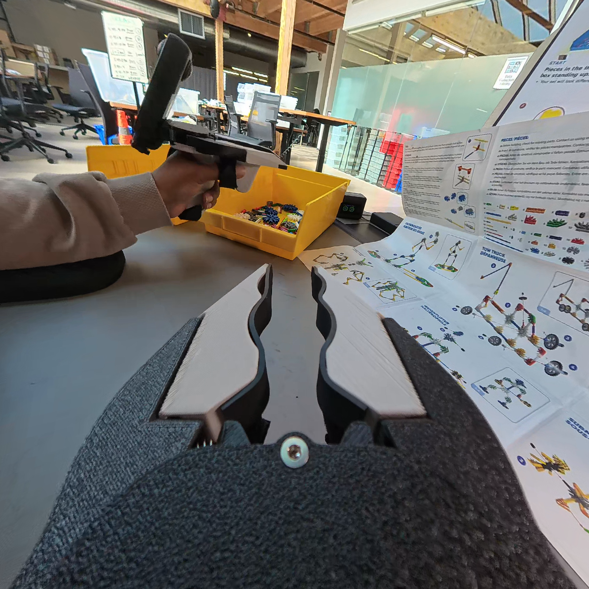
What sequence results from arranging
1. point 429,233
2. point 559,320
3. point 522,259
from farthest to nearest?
point 429,233 → point 522,259 → point 559,320

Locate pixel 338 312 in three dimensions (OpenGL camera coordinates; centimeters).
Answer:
(1.7, -0.7, -9.8)

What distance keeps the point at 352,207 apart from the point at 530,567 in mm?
681

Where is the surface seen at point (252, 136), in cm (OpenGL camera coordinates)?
(-60.4, 230.3, -359.2)

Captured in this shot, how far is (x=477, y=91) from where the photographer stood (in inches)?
127.14

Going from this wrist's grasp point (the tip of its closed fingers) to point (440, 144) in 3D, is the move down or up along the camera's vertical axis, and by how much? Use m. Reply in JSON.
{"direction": "up", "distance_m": 0.220}

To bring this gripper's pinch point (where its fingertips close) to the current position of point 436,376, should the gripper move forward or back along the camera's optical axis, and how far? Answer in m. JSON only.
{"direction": "back", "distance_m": 0.080}

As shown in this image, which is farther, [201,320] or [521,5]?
[521,5]

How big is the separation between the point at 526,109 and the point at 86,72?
3.252m

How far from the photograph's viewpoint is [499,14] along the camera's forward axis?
2955 mm

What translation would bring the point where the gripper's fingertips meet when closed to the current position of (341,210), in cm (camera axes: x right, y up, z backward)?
(12.5, 20.9, -50.3)

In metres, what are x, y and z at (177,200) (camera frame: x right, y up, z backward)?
(-0.166, 0.134, -0.351)

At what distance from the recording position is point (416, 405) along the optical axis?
0.214 ft

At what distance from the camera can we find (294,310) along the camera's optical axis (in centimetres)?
32.4

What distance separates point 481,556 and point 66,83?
23.963 feet

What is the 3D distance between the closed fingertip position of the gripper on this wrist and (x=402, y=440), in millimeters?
109

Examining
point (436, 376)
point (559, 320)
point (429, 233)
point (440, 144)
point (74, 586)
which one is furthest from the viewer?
point (429, 233)

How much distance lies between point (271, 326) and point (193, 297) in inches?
4.36

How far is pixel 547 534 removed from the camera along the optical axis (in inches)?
6.59

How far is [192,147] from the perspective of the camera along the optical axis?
0.313 metres

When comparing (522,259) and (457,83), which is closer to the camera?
(522,259)

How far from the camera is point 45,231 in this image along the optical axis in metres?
0.287

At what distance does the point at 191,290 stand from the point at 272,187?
43.9cm

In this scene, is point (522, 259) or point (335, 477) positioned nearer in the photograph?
point (335, 477)

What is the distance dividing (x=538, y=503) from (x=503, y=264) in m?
0.272

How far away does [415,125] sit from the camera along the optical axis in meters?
4.026

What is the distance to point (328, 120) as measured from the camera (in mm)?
2975
